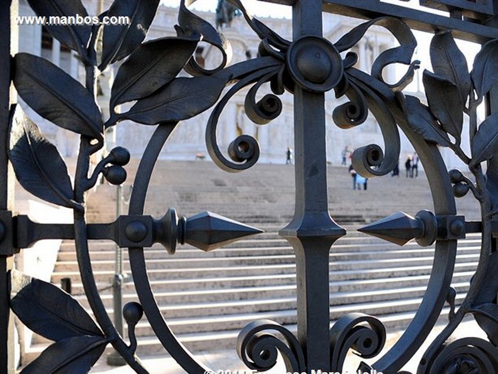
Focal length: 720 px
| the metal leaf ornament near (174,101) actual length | 8.2 inches |
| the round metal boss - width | 4.2 inches |
